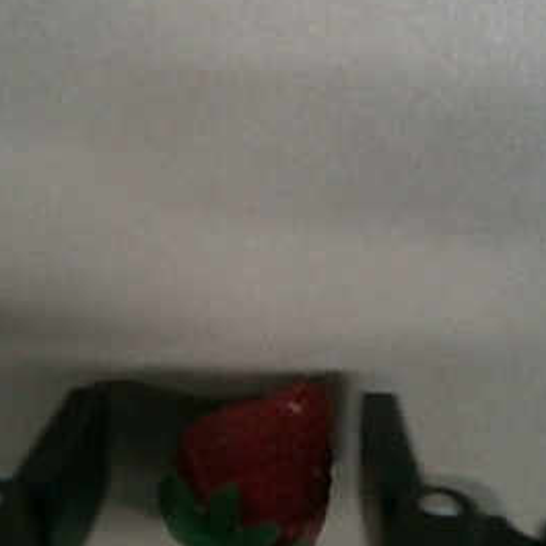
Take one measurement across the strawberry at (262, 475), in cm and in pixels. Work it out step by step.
True span ≈ 2.9 cm
Edge pixels: (182, 438), (327, 506)
Span in the image = √((327 - 182)² + (506 - 438)²) = 160 px
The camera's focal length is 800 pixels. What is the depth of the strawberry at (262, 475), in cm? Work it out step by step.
Distance = focal length × true span / span in the image = 800 × 2.9 / 160 = 14.5 cm
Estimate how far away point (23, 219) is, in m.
0.14
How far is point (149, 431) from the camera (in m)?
0.15
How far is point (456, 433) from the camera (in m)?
0.16
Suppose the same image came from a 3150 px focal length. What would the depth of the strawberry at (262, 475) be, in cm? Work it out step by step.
Distance = focal length × true span / span in the image = 3150 × 2.9 / 160 = 57.1 cm
